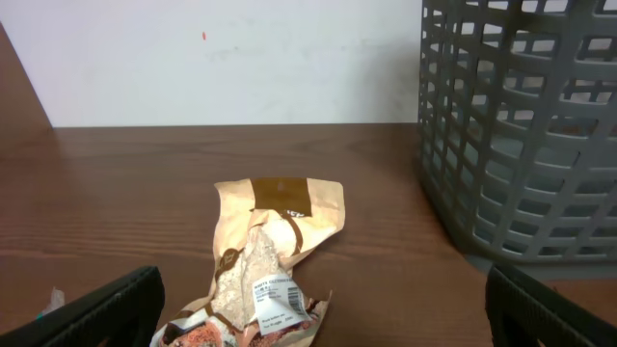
- Looking at the image, how far left or right of the fingertips is the brown packet at (285, 208)?
[a] right: 2.6 cm [b] left: 2.6 cm
- b
- Could you estimate how far the brown packet at (285, 208) is from the camera?
[a] 7.6 cm [b] 16.0 cm [c] 33.9 cm
- c
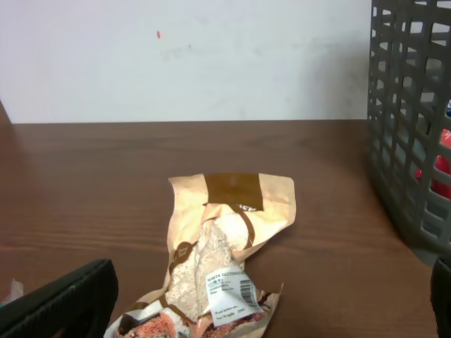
- Looking at the image, how far left or right of the fingertips is the brown packet at (234, 207)?
[a] left: 2.8 cm [b] right: 2.8 cm
- a
- Could you estimate how far the brown packet at (234, 207) is from the camera?
[a] 33.4 cm [b] 273.7 cm [c] 67.4 cm [d] 135.8 cm
- a
